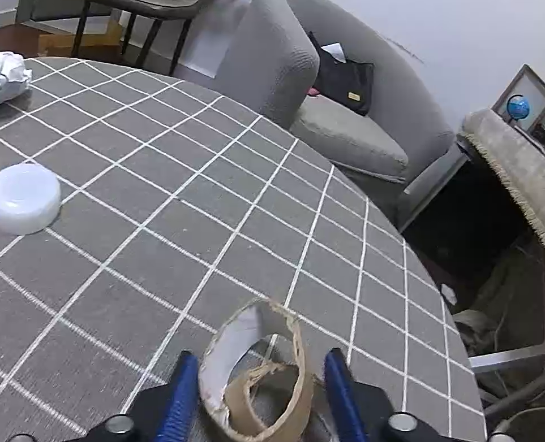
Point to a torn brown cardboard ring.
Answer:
(262, 395)

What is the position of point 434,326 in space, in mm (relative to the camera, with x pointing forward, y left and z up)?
(218, -115, -71)

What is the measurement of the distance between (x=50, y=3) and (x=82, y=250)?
2.547m

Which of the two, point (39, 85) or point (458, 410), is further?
point (39, 85)

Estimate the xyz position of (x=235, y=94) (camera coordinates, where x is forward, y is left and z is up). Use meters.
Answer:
(0.935, 0.100, 0.361)

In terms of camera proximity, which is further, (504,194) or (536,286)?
(504,194)

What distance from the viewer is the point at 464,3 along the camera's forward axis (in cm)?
109.9

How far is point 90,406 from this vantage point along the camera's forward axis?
0.093 m

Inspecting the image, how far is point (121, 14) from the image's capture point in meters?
1.455

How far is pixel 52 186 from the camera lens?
139 millimetres

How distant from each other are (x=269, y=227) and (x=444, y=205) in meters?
1.358

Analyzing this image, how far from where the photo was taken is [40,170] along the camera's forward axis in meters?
0.142

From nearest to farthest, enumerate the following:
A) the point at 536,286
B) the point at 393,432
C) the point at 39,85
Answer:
the point at 393,432
the point at 39,85
the point at 536,286

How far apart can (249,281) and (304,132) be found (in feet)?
2.494

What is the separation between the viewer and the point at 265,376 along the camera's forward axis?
11.4cm

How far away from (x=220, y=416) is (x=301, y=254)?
123mm

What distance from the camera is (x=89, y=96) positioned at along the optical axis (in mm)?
228

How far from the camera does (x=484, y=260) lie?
1.407m
